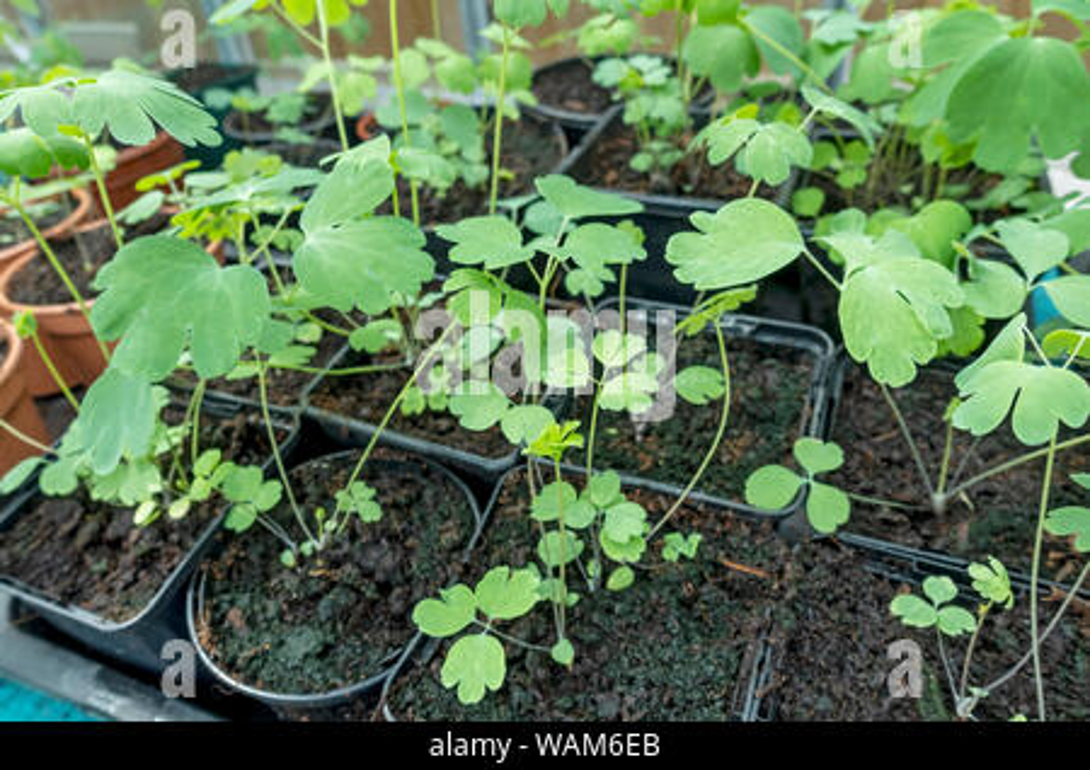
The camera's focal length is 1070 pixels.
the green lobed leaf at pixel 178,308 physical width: 41 millimetres.
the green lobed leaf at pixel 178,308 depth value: 254 millimetres.
